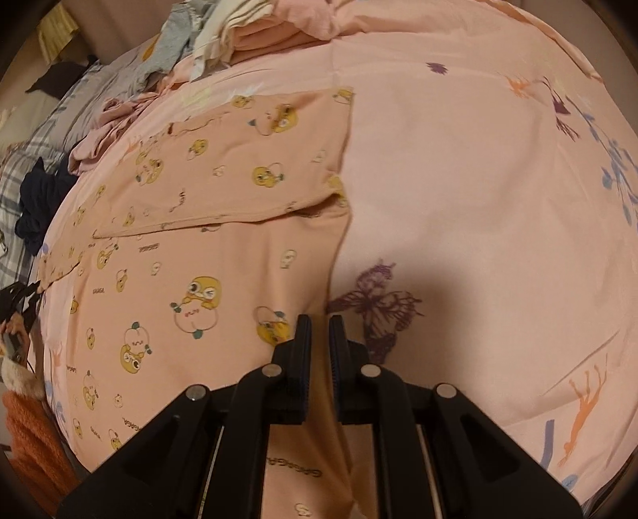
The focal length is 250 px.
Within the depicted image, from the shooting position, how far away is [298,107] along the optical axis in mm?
213

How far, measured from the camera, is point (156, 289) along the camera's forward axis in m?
0.169

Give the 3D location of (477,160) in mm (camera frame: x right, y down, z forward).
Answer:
(122, -76, 149)

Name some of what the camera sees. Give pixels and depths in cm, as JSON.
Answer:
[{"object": "pink bedsheet", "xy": [479, 198], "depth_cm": 13.9}]

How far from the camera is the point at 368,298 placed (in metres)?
0.135

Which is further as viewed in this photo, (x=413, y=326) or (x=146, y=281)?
(x=146, y=281)

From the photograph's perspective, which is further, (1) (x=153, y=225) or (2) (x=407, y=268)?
(1) (x=153, y=225)

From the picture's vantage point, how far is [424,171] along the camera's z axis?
0.156 m

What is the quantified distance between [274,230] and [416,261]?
92 millimetres

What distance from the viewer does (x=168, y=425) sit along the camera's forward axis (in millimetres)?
50

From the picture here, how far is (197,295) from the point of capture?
15.7 centimetres

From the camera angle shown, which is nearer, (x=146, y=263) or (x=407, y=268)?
(x=407, y=268)

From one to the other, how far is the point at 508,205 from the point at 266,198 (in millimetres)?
175

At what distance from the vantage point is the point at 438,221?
0.141 meters

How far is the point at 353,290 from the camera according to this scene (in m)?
0.138

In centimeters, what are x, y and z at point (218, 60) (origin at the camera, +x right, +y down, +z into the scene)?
(-17.8, -35.4, 30.3)

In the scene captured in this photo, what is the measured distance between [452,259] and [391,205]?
52 millimetres

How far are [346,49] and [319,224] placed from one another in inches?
11.34
